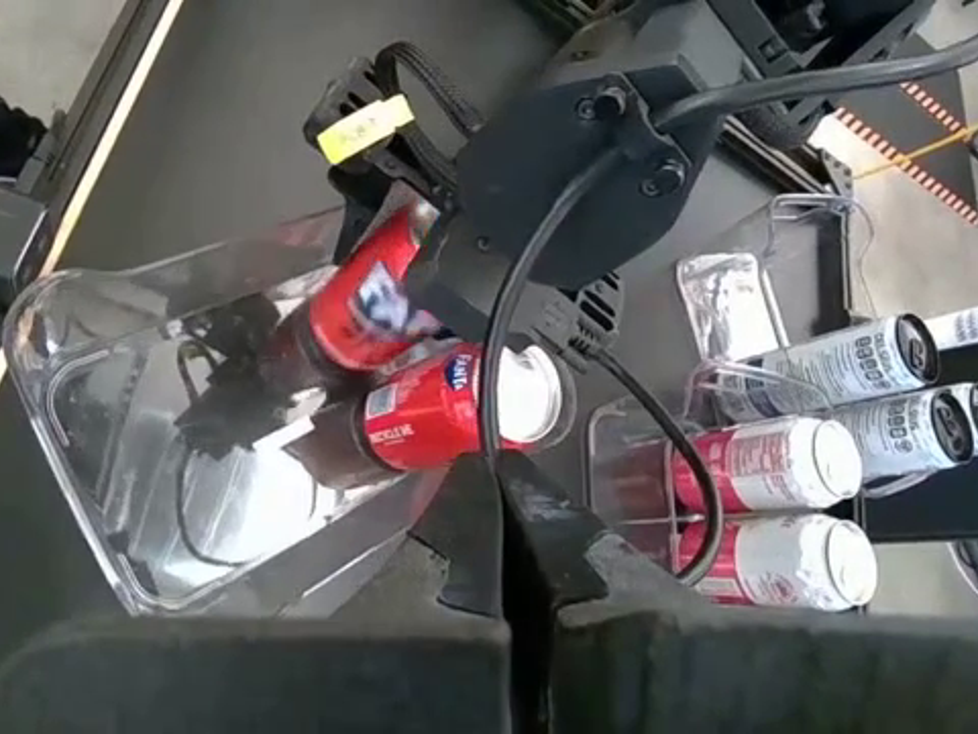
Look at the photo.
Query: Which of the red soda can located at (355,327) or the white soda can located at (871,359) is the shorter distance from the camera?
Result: red soda can
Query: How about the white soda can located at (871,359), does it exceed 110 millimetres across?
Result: No.
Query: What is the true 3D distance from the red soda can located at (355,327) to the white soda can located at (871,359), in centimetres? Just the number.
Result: 39.1
